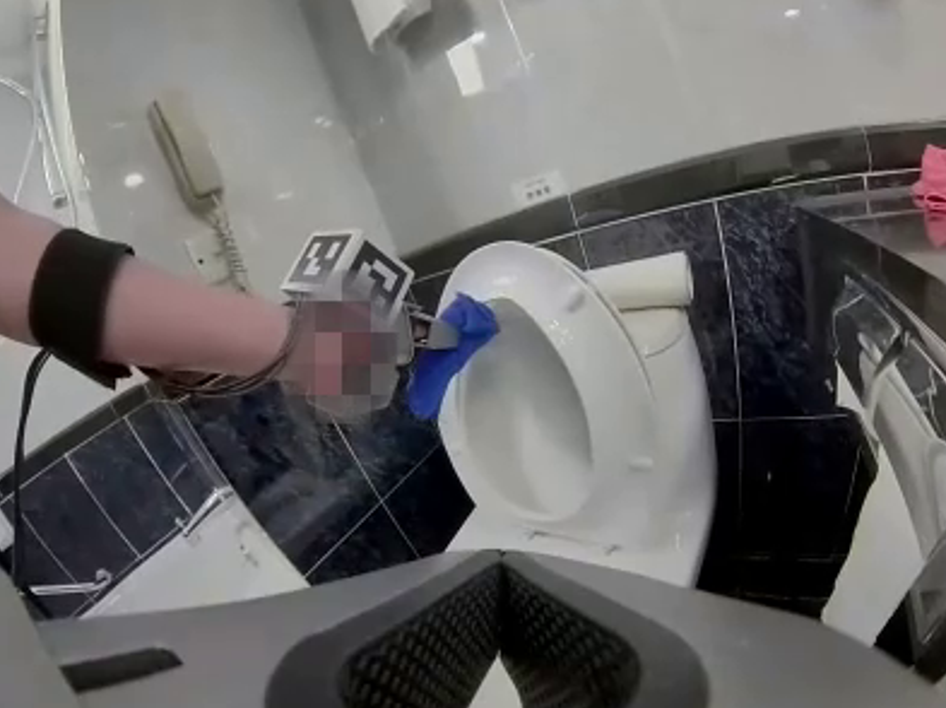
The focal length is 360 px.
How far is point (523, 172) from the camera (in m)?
0.608
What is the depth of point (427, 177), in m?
0.707
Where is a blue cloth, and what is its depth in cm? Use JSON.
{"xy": [477, 323], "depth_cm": 42.0}
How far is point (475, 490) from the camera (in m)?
0.614
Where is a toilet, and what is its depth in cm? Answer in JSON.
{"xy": [578, 439], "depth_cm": 50.8}
